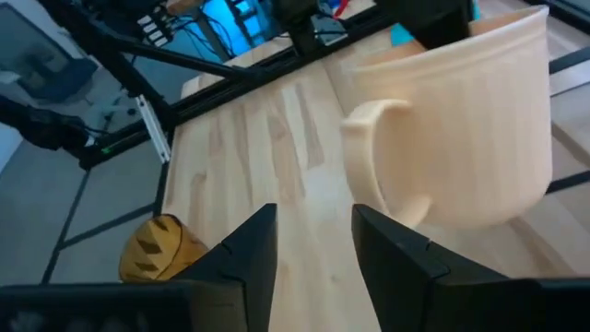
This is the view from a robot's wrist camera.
From the wrist camera's view, if the gripper slides right, is it moving away from or toward the mug at pixel <447, 130>?

toward

If the camera image were mistakenly flipped horizontally, would the mug at pixel <447, 130> appear to the right or left of the gripper?

left

